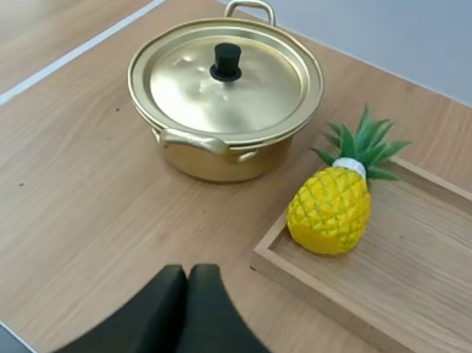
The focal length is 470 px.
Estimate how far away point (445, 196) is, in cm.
41.4
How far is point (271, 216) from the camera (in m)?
0.409
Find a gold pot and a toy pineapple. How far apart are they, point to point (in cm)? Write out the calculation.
Gold pot: pixel (225, 88), depth ≈ 39.9 cm
Toy pineapple: pixel (328, 213), depth ≈ 33.5 cm
Difference in the image plane ≈ 12.4 cm
Depth difference = 39.9 − 33.5 = 6.4 cm
Distance = √(difference in the image plane² + depth difference²) = √(12.4² + 6.4²) = 14.0 cm
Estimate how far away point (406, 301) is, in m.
0.353
